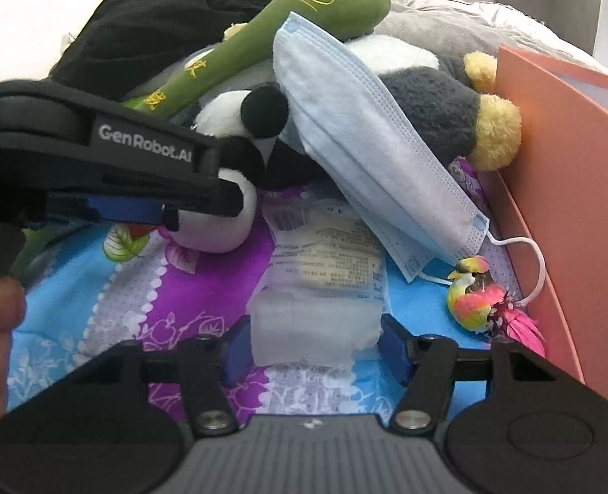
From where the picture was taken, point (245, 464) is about 0.046 m away.
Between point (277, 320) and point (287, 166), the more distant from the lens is point (287, 166).
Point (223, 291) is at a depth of 0.190 m.
